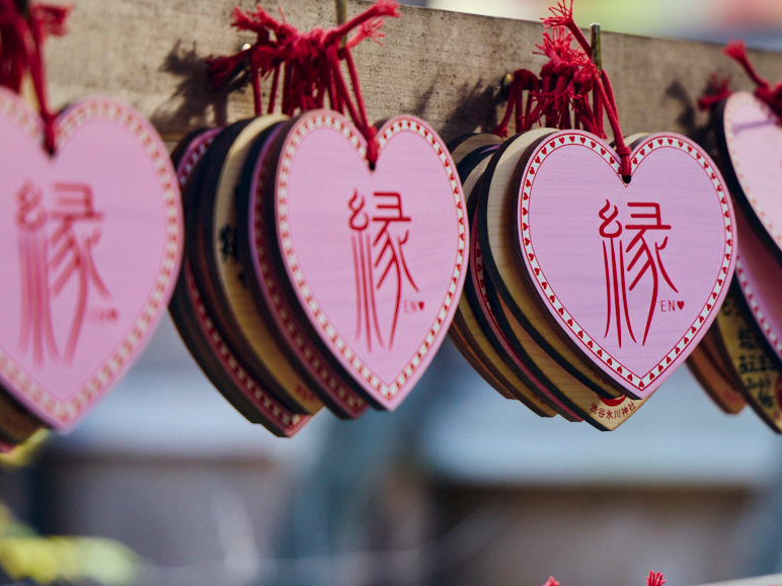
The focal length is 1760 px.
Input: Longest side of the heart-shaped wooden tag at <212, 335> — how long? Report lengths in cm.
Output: From one end to the other, the heart-shaped wooden tag at <212, 335> is roughly 8.3 centimeters.
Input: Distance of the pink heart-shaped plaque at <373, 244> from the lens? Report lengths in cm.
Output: The range from the camera to the pink heart-shaped plaque at <373, 244> is 49.2 centimeters.
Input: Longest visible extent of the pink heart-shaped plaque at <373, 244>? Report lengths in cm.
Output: A ruler laid along the pink heart-shaped plaque at <373, 244> would read about 8.0 centimeters.
